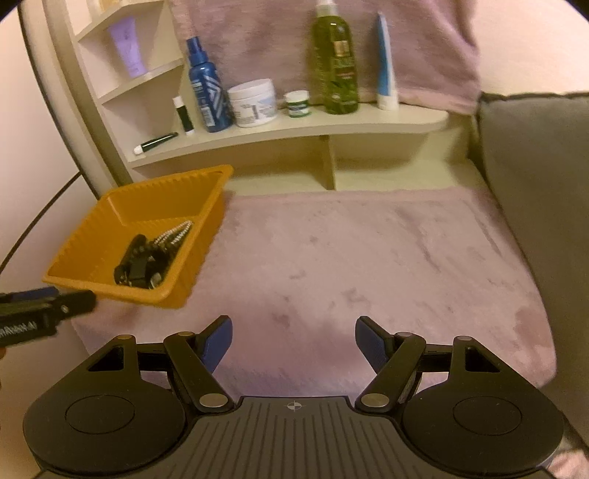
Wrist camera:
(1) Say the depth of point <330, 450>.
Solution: Roughly 4.2 cm from the viewpoint.
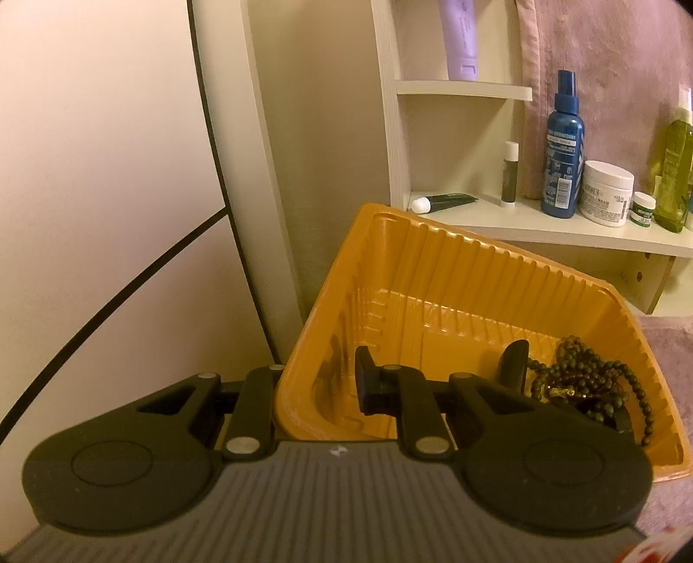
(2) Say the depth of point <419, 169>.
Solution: Roughly 35.0 cm from the viewpoint.
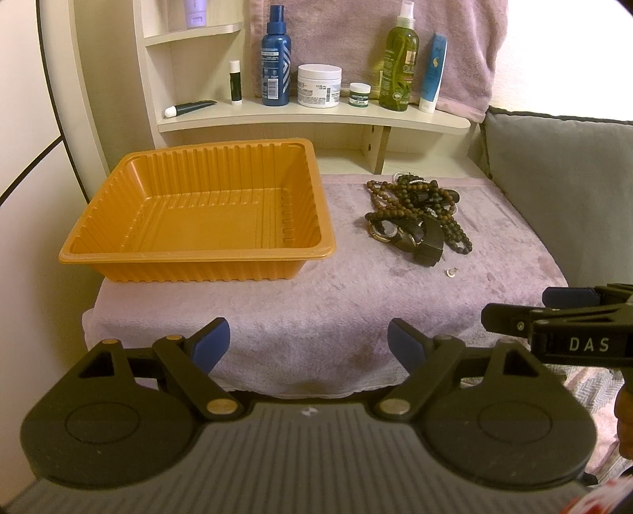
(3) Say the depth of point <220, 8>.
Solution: Roughly 31.2 cm from the viewpoint.
